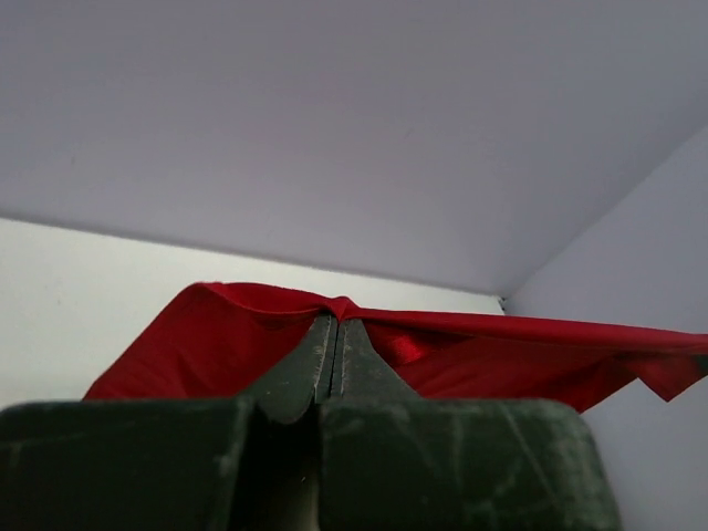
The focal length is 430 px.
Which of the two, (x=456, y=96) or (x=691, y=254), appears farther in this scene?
(x=691, y=254)

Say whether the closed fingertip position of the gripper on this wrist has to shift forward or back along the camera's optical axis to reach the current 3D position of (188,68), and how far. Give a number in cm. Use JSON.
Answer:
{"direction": "forward", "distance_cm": 39.3}

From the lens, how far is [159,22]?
1.633ft

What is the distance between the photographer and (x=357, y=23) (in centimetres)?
53.9

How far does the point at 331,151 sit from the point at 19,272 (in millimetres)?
475

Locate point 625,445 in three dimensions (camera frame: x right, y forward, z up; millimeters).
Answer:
(521, 830, -336)

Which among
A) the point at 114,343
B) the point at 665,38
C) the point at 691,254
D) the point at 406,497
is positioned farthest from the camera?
the point at 691,254

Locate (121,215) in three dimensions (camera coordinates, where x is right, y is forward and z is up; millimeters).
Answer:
(-380, 692, 91)

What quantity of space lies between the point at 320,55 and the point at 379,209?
301 millimetres

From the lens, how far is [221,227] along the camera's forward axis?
753 mm

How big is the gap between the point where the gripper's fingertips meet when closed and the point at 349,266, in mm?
753

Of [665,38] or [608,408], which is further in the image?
[608,408]

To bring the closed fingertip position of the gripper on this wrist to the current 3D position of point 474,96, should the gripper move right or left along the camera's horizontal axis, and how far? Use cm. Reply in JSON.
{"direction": "right", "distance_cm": 18.3}

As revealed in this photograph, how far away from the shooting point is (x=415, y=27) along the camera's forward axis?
1.822 ft

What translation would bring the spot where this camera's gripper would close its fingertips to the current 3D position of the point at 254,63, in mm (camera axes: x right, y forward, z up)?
(-126, 404, 284)

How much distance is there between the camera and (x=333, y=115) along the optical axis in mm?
631

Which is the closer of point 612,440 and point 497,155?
point 497,155

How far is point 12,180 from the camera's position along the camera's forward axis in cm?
61.2

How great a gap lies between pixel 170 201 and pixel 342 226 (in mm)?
297

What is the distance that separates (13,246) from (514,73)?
768 millimetres

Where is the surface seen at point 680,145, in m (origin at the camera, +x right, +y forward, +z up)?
(0.625, 0.826, 0.244)

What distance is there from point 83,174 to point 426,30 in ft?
1.718

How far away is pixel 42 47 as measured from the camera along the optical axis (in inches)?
19.46

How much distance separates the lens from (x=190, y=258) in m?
0.745

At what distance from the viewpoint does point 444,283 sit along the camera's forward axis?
3.360 feet

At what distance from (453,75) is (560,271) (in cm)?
59.5

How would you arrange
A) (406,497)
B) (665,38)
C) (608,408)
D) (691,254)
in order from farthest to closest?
(608,408) > (691,254) > (665,38) > (406,497)
